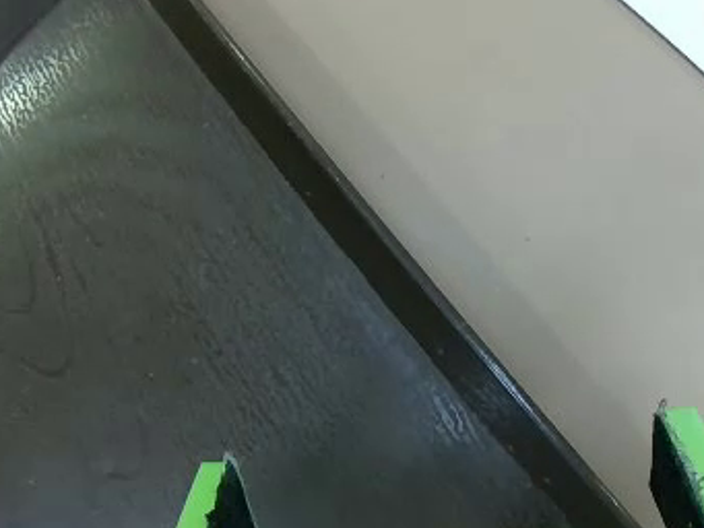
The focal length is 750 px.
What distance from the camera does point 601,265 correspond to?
0.774 ft

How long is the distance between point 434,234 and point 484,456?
0.250 feet

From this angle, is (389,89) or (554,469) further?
(389,89)

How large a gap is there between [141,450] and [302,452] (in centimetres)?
6.3

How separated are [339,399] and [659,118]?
144mm

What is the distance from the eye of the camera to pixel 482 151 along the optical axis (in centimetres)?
24.8

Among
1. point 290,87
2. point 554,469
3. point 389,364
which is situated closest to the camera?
point 554,469

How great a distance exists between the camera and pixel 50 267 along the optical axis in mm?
280

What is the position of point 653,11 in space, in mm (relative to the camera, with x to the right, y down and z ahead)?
(105, -88, 236)

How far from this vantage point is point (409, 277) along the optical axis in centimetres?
23.7

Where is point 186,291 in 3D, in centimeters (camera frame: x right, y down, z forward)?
(-5.9, 1.0, 26.4)

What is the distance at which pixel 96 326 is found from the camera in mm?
273

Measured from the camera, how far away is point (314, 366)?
25.1 cm

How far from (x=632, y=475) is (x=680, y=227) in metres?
0.08

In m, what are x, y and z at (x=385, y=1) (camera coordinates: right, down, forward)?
(0.011, -0.096, 0.260)

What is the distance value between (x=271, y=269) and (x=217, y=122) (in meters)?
0.06

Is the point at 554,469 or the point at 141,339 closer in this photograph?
the point at 554,469

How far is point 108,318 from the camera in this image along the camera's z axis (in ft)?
0.89

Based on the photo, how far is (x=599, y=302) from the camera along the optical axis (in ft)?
0.77

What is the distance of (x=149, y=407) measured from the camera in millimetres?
265

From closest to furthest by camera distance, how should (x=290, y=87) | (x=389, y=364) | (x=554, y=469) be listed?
(x=554, y=469), (x=389, y=364), (x=290, y=87)

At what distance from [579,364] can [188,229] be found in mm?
144

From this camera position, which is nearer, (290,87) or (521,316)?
(521,316)
